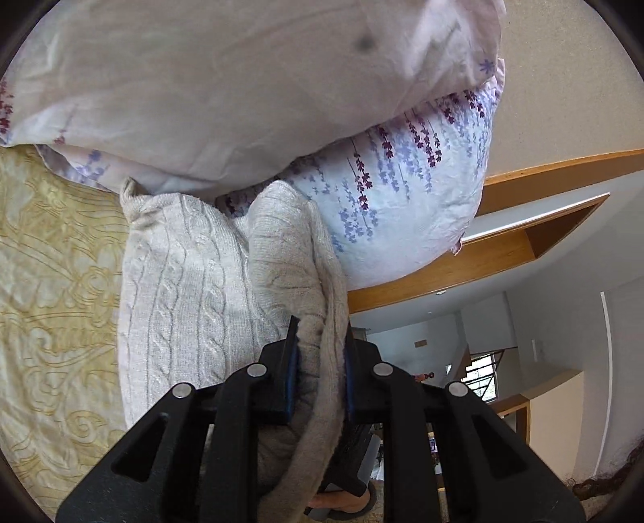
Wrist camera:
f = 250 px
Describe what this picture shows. A black gripper holds a cream cable-knit fabric item on a bed with a yellow patterned cover and floral pillows, with a wood-trimmed room seen sideways behind it.
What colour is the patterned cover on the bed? The cover is yellow.
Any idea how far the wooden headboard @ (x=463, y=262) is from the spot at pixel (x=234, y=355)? They're about 186.5 centimeters apart.
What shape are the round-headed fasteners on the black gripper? They are circular.
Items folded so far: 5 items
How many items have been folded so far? 5 items
